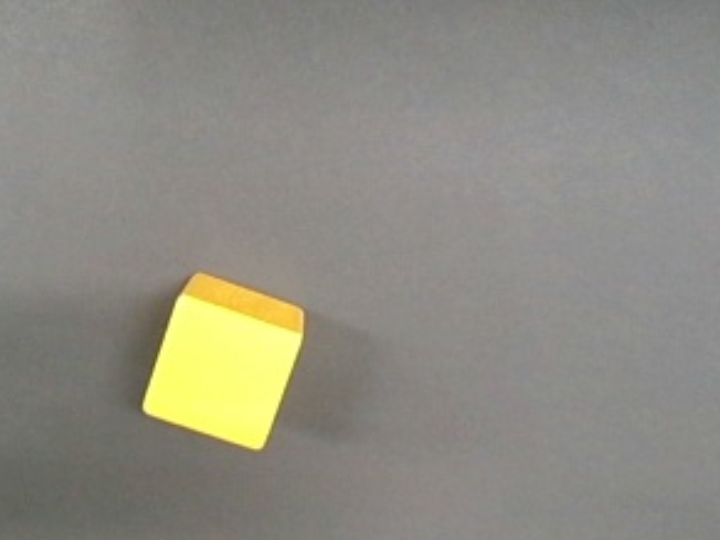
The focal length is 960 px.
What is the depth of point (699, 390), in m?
0.419
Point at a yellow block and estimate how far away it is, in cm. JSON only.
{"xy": [230, 346], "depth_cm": 36.5}
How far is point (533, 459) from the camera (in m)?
0.426
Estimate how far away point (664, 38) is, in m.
0.389
